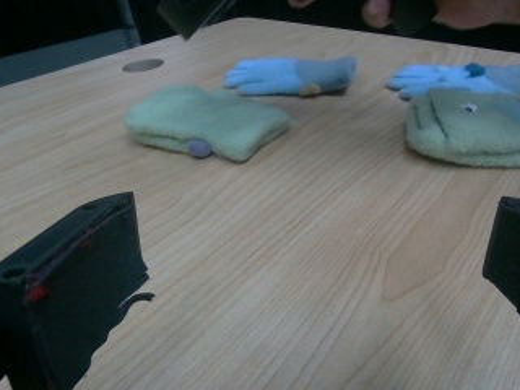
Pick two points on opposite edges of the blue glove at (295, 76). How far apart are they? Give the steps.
Real size ≈ 12.8 cm
Opposite edges: (224, 78), (353, 75)
Size in the image = √((353 - 224)² + (78 - 75)²) = 129 px
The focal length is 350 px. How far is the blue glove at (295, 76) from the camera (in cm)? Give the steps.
Depth = focal length · real size / size in the image = 350 · 12.8 / 129 = 34.7 cm
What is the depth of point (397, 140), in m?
0.252
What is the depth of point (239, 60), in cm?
41.9
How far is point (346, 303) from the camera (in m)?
0.149
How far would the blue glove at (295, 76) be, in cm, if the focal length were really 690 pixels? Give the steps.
Depth = focal length · real size / size in the image = 690 · 12.8 / 129 = 68.5 cm
